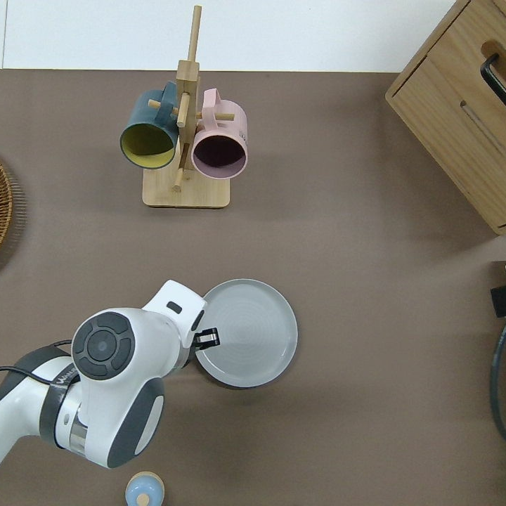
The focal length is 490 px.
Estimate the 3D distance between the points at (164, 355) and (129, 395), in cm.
6.5
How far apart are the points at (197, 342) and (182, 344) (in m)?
0.095
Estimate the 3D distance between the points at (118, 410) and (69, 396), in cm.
6.3
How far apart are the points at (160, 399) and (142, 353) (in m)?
0.082
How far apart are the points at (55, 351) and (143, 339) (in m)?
0.144
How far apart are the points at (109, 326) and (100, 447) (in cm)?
13.1
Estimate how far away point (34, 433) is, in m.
0.562
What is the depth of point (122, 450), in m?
0.521
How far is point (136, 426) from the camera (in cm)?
52.4
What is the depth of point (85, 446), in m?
0.524
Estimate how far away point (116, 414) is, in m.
0.514
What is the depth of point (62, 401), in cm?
53.6
